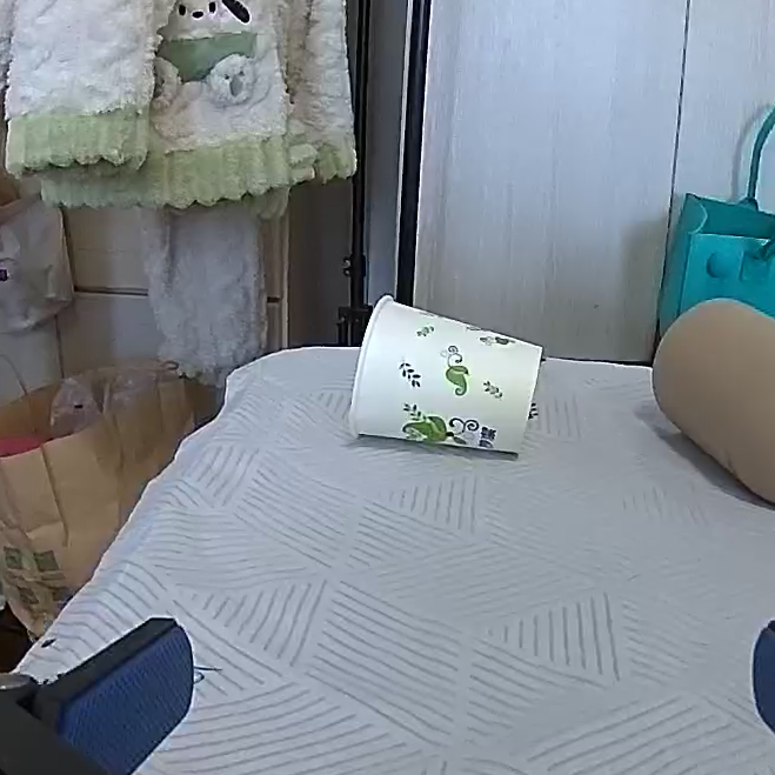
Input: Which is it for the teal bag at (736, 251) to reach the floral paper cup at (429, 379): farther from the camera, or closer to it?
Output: Closer.
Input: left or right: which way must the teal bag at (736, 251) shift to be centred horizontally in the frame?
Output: Left.
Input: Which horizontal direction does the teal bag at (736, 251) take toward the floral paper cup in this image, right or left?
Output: Left.
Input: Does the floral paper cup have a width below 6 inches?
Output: Yes.
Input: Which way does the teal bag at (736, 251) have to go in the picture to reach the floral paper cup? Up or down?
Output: Down.
